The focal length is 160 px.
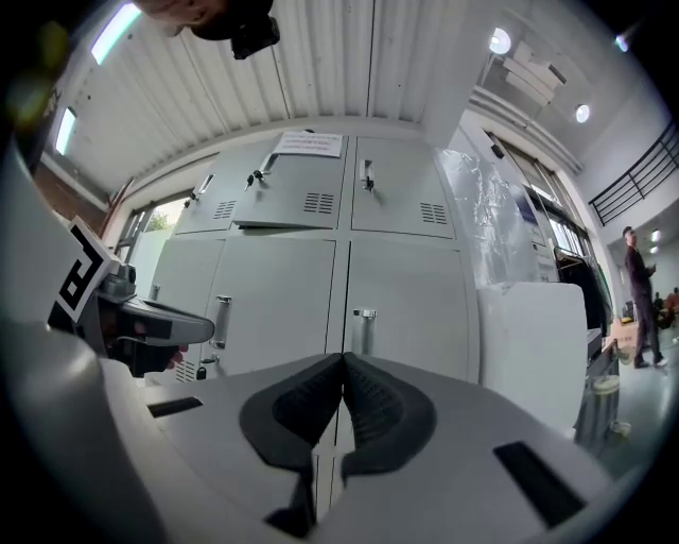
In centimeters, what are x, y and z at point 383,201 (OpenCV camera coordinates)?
(10.4, -17.9, 37.6)

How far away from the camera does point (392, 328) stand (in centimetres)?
28.3

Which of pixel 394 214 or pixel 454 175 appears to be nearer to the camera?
pixel 394 214

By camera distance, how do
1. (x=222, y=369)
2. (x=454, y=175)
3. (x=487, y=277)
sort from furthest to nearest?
(x=454, y=175) → (x=487, y=277) → (x=222, y=369)

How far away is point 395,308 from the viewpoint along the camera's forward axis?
0.294 meters

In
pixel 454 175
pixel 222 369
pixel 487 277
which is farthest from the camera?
pixel 454 175

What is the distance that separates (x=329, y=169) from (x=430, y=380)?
49.6 cm

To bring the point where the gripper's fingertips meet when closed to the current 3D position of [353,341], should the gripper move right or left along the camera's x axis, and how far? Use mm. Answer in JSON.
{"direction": "right", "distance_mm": 28}

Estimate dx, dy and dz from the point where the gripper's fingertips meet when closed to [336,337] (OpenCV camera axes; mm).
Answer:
(-2, 65, 179)

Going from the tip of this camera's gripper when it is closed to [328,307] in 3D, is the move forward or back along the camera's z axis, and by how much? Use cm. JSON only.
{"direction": "forward", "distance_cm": 19.5}

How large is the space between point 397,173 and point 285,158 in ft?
1.120

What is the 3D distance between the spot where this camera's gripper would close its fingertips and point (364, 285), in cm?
21.1

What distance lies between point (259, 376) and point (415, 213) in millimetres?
417

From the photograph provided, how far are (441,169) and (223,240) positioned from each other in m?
0.678

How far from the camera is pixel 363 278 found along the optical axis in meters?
0.313

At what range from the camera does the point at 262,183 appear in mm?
397

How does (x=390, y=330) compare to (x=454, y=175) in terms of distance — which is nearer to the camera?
(x=390, y=330)

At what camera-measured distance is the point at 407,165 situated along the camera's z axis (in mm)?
416

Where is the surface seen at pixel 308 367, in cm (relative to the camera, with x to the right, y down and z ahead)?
(-2.0, 5.6, 8.7)

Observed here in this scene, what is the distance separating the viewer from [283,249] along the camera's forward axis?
335 millimetres

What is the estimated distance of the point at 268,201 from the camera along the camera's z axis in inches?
14.79

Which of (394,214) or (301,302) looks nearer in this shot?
(301,302)

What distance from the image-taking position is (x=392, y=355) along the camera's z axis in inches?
10.52

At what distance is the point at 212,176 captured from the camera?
0.462m

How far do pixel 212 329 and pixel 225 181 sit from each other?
54.1 cm

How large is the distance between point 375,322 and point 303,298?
14.2 cm

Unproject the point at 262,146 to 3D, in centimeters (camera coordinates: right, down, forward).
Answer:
(-30.0, -48.1, 48.3)
